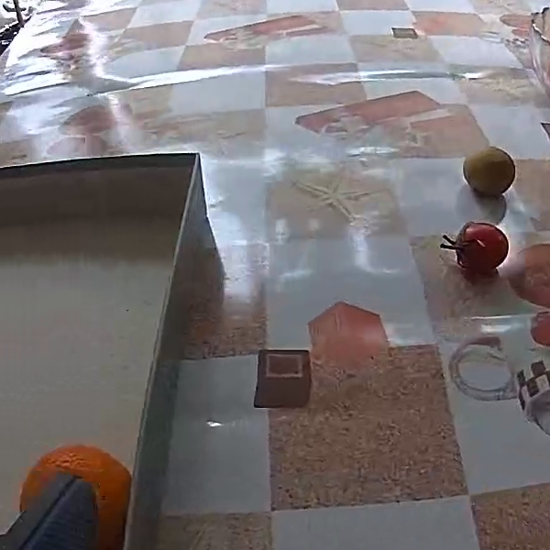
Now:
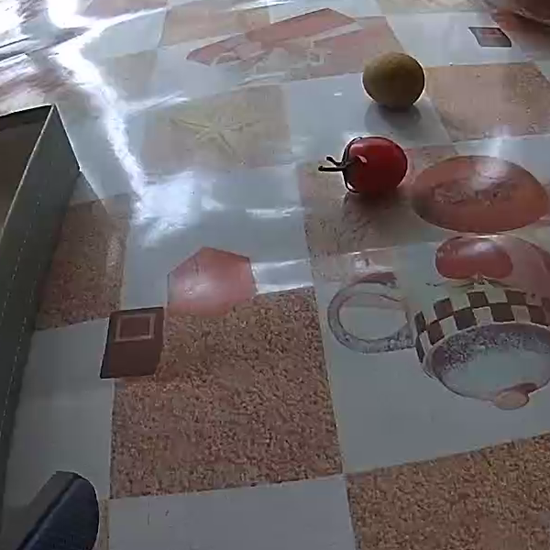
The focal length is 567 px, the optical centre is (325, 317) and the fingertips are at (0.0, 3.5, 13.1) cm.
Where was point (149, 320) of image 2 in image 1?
[297, 360]
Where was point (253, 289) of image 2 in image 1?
[386, 341]
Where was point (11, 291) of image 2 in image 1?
[174, 323]
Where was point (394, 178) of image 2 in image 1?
[499, 260]
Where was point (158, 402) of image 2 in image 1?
[311, 431]
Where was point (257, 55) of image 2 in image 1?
[361, 129]
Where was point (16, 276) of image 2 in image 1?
[176, 310]
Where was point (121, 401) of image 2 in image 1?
[276, 428]
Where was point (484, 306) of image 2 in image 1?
out of view
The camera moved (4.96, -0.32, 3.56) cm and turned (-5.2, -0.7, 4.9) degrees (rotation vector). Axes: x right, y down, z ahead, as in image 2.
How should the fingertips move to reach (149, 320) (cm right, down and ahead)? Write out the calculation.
Same point in image 1: (297, 360)
Lens distortion: small
With the camera's turn undone = (297, 360) rotated by (5.2, 0.7, -4.9) degrees = (306, 310)
Shift in x = 306 - 149 = 157 px
Pixels from centre = 306 - 325 = -19 px
Depth = (focal length * move right - pixels from centre * move ahead) / shift = (567 * 4.96 - (-19) * 3.56) / 157 = (2812.32 - (-67.64)) / 157 = 2879.96 / 157 = 18.3 cm
Right of the camera ~ -5.9 cm
Down from the camera ~ 0.1 cm
Offset = (right, down, depth) - fingertips = (-5.9, 0.1, 18.3) - (0.0, 3.5, 13.1) = (-5.9, -3.4, 5.2) cm
Would the fingertips close on that exact spot? no
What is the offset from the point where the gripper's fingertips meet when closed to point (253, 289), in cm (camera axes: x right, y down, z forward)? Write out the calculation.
Same point in image 1: (386, 341)
Lens distortion: small
With the camera's turn undone = (386, 341) rotated by (5.2, 0.7, -4.9) degrees = (393, 284)
Shift in x = 393 - 253 = 140 px
Pixels from centre = 393 - 325 = 68 px
Depth = (focal length * move right - pixels from centre * move ahead) / shift = (567 * 4.96 - 68 * 3.56) / 140 = (2812.32 - 242.08) / 140 = 2570.24 / 140 = 18.4 cm
Right of the camera = (x - centre x) * depth / focal length = (253 - 325) * 18.4 / 567 = -2.3 cm
Down from the camera = (y - centre y) * depth / focal length = (289 - 317) * 18.4 / 567 = -0.9 cm
Offset = (right, down, depth) - fingertips = (-2.3, -0.9, 18.4) - (0.0, 3.5, 13.1) = (-2.3, -4.4, 5.3) cm
Would the fingertips close on that exact spot? no
